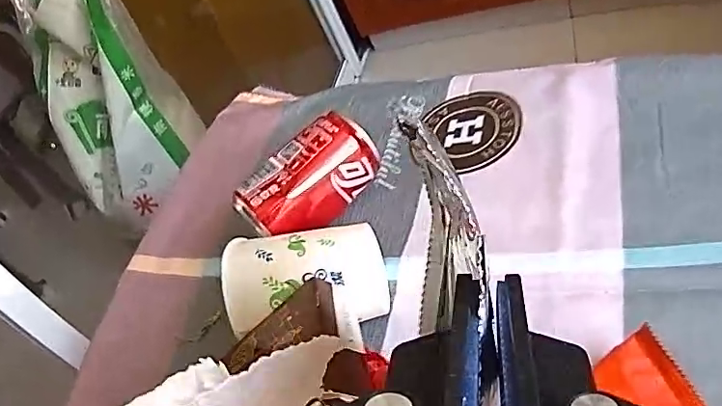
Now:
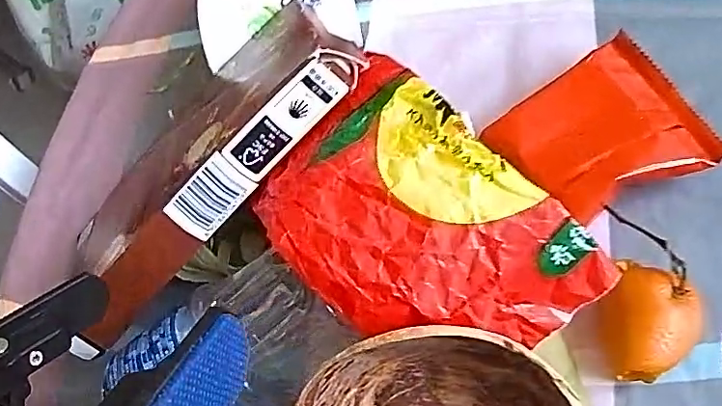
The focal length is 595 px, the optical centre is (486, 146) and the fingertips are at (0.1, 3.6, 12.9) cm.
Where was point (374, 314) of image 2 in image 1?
out of view
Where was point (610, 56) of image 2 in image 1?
[633, 355]
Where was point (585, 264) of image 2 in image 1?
out of view
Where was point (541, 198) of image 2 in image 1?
out of view
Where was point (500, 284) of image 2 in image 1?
out of view
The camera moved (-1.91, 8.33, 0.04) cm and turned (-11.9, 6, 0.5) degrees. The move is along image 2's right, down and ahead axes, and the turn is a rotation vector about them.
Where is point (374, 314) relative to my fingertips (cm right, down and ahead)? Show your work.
Match in image 1: out of view, so can't triangulate
Depth by eye ~ 18.7 cm
Right of the camera ~ -3.6 cm
Down from the camera ~ 5.5 cm
From the fingertips = (right, down, depth) - fingertips = (-3.6, 5.5, 18.7) - (0.1, 3.6, 12.9) = (-3.7, 1.9, 5.8) cm
Would the fingertips close on that exact spot? no
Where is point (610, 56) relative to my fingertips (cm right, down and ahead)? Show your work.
Match in image 1: (633, 355)
Lens distortion: too large to triangulate
Depth by eye ~ 27.2 cm
Right of the camera ~ 5.8 cm
Down from the camera ~ -4.2 cm
From the fingertips = (right, down, depth) - fingertips = (5.8, -4.2, 27.2) - (0.1, 3.6, 12.9) = (5.7, -7.8, 14.3) cm
Would the fingertips close on that exact spot? no
